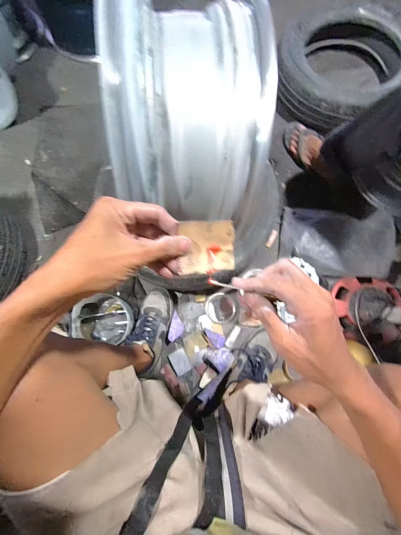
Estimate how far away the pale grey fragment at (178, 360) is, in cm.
69.1
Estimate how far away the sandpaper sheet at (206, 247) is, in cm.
24.6
